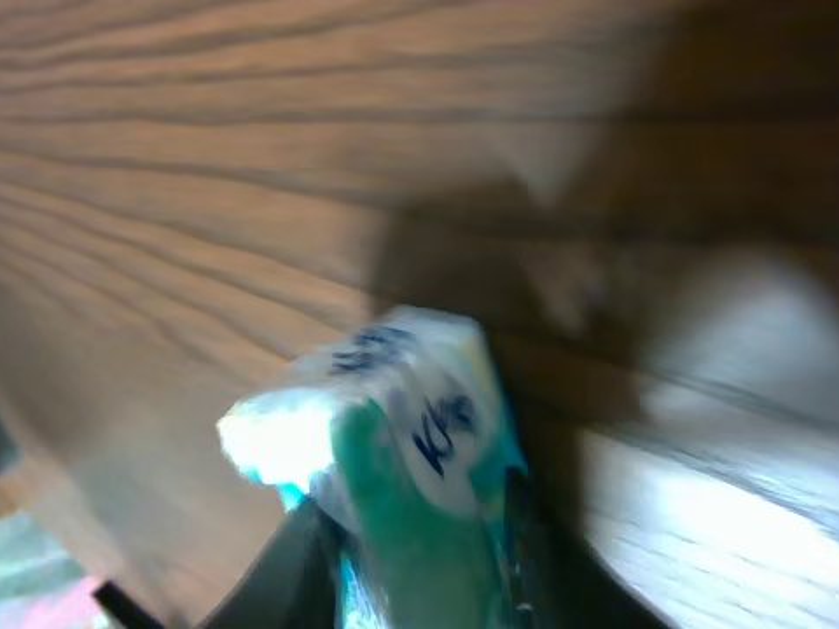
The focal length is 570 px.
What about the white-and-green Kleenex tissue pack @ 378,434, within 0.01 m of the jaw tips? no
